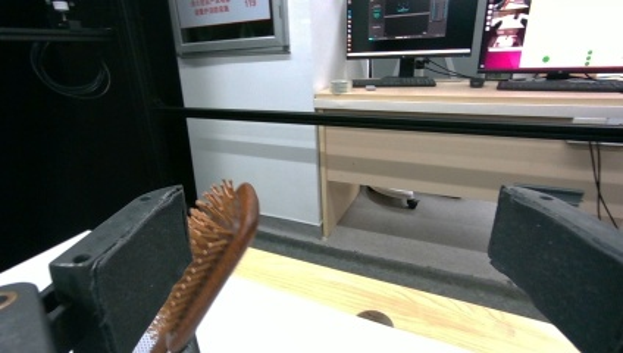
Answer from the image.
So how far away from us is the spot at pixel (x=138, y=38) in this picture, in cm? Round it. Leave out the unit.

126

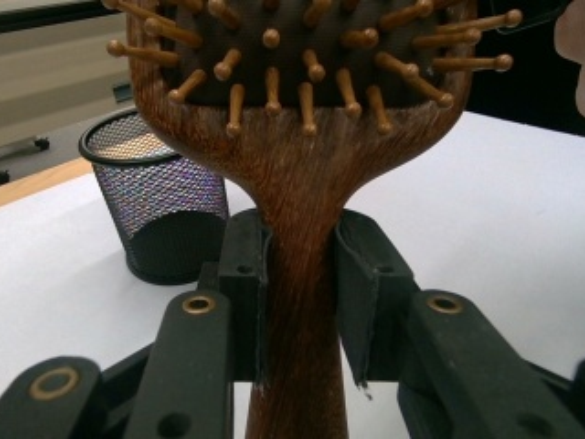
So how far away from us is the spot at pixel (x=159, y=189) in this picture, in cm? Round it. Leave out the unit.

22

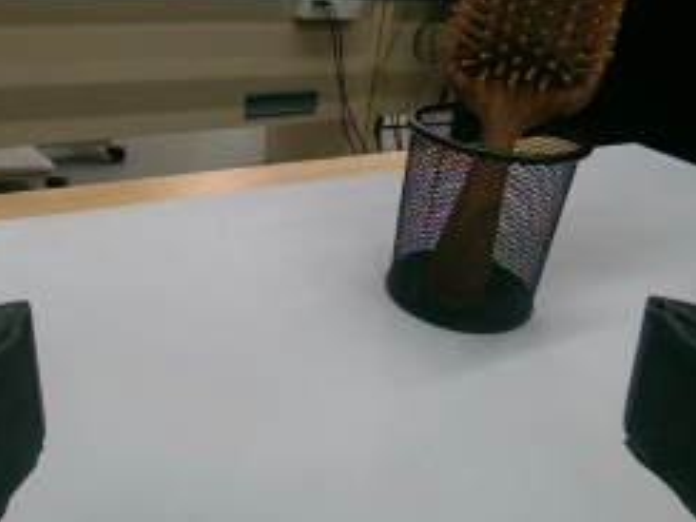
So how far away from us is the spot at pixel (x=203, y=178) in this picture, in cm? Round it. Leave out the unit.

52

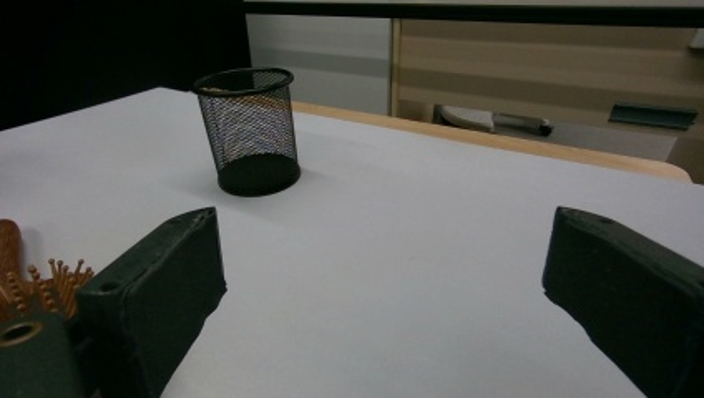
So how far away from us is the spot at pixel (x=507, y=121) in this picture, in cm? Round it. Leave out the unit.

204

